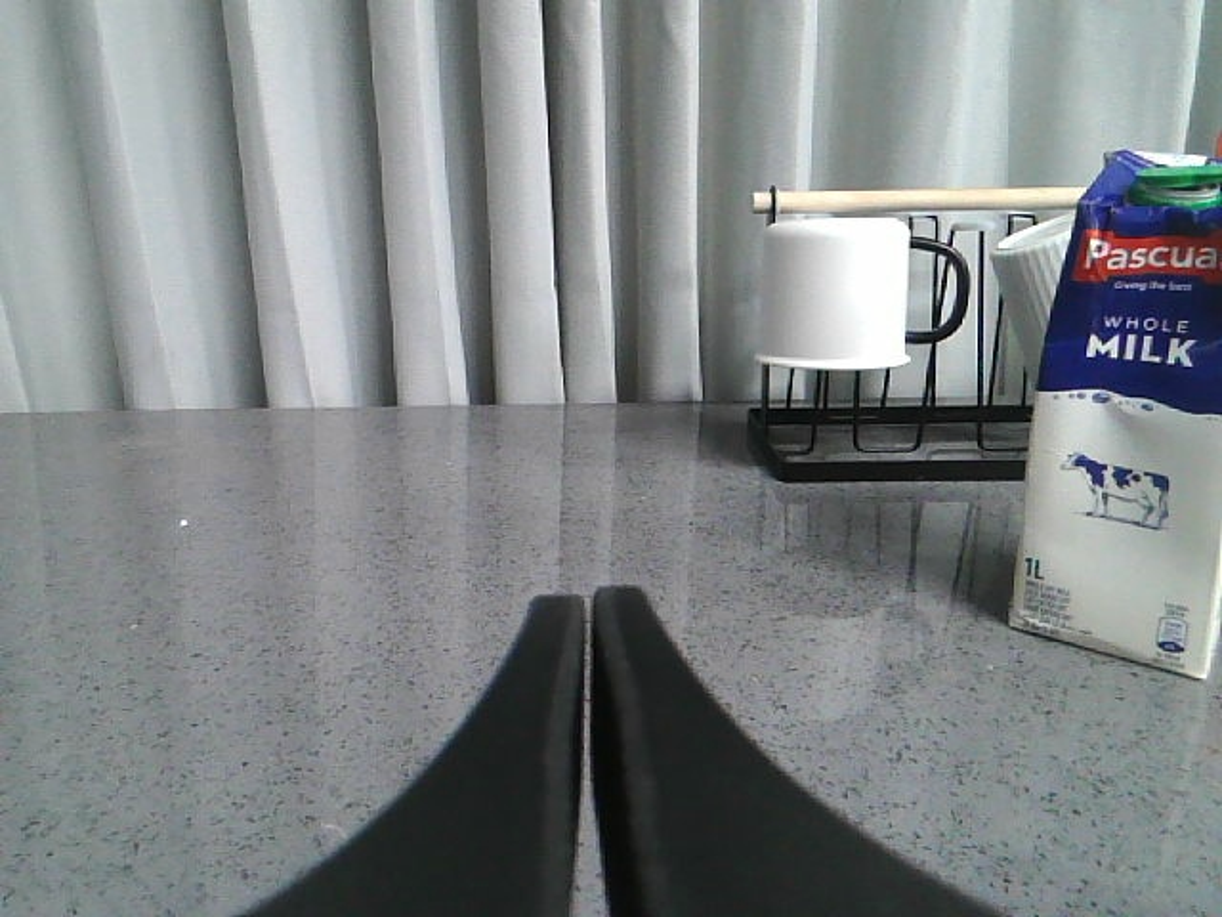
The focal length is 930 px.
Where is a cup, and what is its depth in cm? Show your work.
Location: (833, 285)
Opposite edges: (863, 218), (863, 367)
Apparent span = 367 − 218 = 149 px
Real span ≈ 8.7 cm
Distance from the camera = focal length × real span ÷ apparent span = 930 × 8.7 ÷ 149 = 54.3 cm
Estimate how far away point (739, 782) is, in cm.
7.1
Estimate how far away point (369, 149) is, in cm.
75.3
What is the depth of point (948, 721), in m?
0.35
